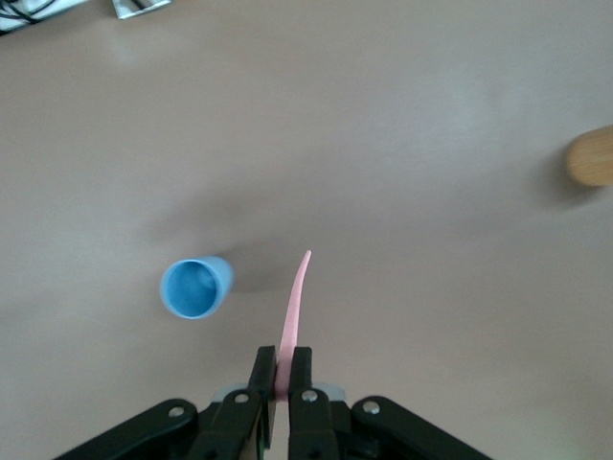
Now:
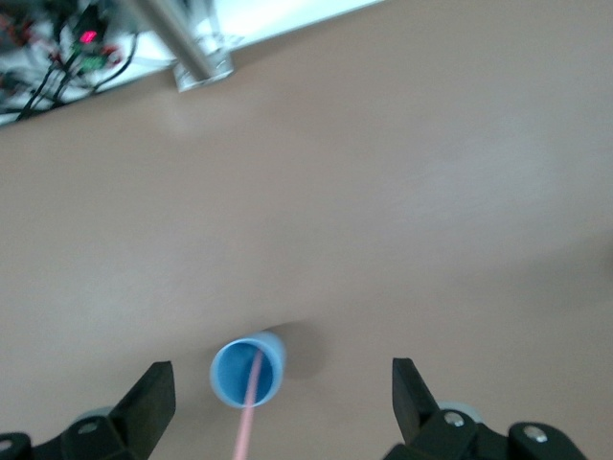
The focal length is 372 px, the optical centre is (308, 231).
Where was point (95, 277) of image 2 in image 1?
[52, 208]
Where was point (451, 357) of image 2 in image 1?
[382, 274]
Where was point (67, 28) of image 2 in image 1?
out of view
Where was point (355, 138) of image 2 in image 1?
[295, 68]
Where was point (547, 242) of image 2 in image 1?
[471, 169]
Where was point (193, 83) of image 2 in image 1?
[133, 11]
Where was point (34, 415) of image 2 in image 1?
[9, 334]
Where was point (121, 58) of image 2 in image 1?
out of view
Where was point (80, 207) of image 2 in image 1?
[30, 140]
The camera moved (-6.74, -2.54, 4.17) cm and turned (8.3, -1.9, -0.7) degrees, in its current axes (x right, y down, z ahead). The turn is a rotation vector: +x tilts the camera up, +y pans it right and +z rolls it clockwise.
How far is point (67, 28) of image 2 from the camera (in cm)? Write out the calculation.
Match in image 1: out of view, so can't triangulate
Estimated depth: about 56.5 cm
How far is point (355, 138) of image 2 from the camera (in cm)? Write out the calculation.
Match in image 1: (295, 68)
Lens distortion: small
Corrected for the turn = (295, 68) rotated by (-8.3, 1.9, 0.7) degrees = (309, 129)
Parallax in x = 309 - 355 = -46 px
Pixels from centre = 309 - 308 = 1 px
Depth = (focal length * move right - pixels from centre * move ahead) / parallax = (372 * (-6.74) - 1 * 4.17) / (-46) = (-2507.28 - 4.17) / (-46) = -2511.45 / (-46) = 54.6 cm
